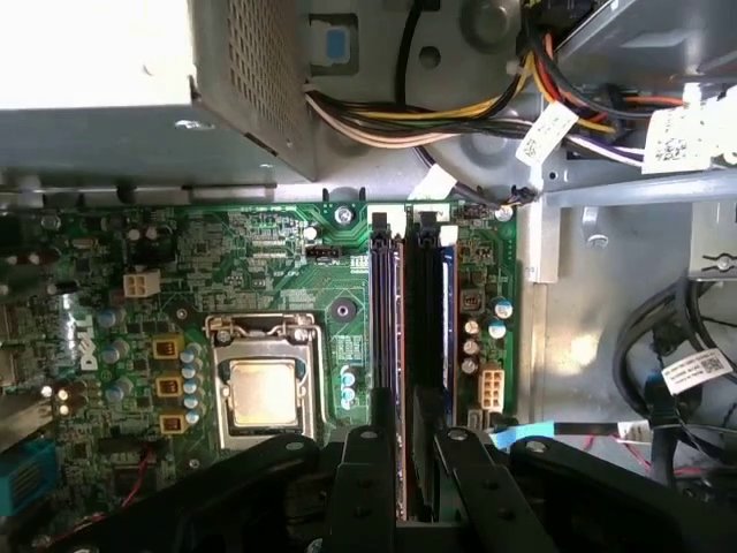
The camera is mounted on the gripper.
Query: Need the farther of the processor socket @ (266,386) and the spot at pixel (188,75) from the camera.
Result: The processor socket @ (266,386).
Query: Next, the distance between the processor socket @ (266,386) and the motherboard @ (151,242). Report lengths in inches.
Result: 3.3 in.
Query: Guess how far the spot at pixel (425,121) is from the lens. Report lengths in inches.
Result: 7.8 in.
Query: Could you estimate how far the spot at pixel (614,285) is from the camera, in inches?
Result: 9.0 in.
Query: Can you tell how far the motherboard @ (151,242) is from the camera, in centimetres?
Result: 20.5 cm.
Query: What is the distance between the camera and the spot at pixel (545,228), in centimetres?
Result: 21.1 cm.
